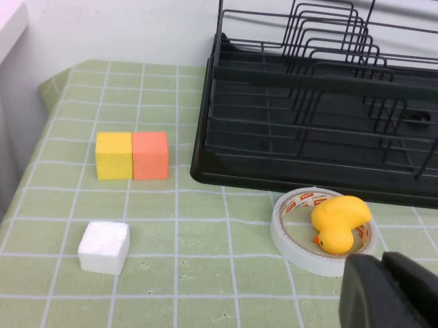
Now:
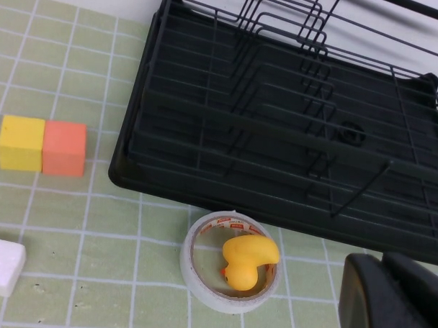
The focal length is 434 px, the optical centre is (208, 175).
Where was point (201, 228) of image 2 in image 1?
[286, 203]
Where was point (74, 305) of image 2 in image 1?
[179, 277]
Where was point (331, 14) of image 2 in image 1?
[369, 22]
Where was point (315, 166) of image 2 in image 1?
[388, 146]
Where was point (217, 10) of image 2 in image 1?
[262, 43]
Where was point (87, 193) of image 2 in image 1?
[174, 189]
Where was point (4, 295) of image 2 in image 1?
[115, 273]
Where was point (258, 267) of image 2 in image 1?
[352, 231]
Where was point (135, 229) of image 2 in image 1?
[223, 213]
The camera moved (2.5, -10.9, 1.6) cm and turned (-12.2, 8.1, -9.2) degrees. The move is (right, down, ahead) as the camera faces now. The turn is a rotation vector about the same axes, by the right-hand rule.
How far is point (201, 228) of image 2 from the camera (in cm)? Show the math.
In image 1: (286, 203)
Lens distortion: small
Without the rotation = (286, 203) rotated by (12.2, -8.1, 9.2) degrees = (226, 118)
Disparity in y = 118 − 228 = -110 px
Pixels from centre = 118 − 175 = -57 px
Depth = (focal length × move down − pixels from centre × move ahead) ÷ disparity = (434 × (-10.9) − (-57) × 1.6) ÷ (-110) = (-4730.6 − (-91.2)) ÷ (-110) = -4639.4 ÷ (-110) = 42.2 cm
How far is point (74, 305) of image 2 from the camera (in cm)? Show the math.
In image 1: (179, 277)
Lens distortion: small
Without the rotation = (179, 277) rotated by (12.2, -8.1, 9.2) degrees = (109, 173)
Disparity in y = 173 − 305 = -132 px
Pixels from centre = 173 − 175 = -2 px
Depth = (focal length × move down − pixels from centre × move ahead) ÷ disparity = (434 × (-10.9) − (-2) × 1.6) ÷ (-132) = (-4730.6 − (-3.2)) ÷ (-132) = -4727.4 ÷ (-132) = 35.8 cm
